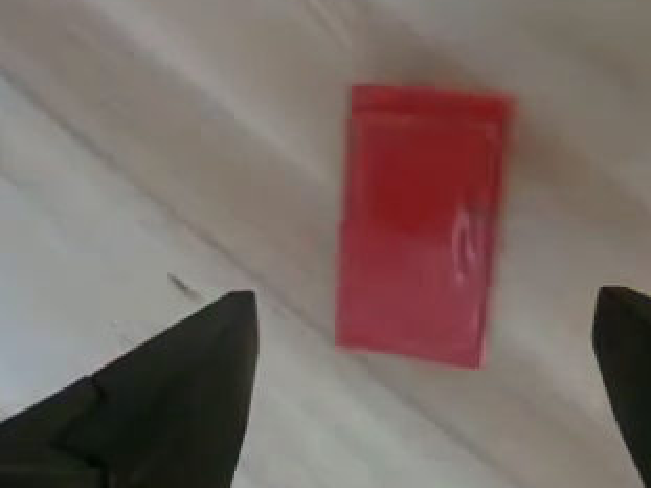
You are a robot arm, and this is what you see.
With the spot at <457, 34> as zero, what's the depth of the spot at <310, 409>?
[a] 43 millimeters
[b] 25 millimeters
[a] 43 millimeters
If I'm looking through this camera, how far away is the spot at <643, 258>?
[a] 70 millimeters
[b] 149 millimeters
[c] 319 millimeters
[b] 149 millimeters
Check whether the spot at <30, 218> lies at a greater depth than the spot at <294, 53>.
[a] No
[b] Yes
[b] Yes
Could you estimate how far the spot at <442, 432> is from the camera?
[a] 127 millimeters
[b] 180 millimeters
[b] 180 millimeters
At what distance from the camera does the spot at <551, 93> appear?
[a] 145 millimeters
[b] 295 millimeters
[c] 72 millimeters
[a] 145 millimeters
